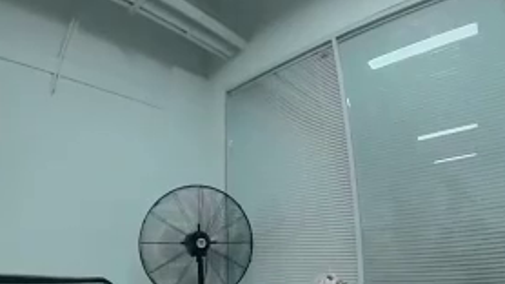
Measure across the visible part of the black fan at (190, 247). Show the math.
True size ≈ 75.1 cm
Edge pixels: (149, 277), (243, 211)
Size in the image = sqrt((243 - 149)^2 + (277 - 211)^2) = 115 px
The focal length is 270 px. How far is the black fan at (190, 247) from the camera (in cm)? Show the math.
Distance from the camera = focal length * true size / size in the image = 270 * 75.1 / 115 = 176.3 cm
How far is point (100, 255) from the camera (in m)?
1.608
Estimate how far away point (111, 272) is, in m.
1.631
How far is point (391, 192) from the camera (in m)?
1.399
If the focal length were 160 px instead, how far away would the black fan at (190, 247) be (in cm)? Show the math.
Distance from the camera = focal length * true size / size in the image = 160 * 75.1 / 115 = 104.5 cm
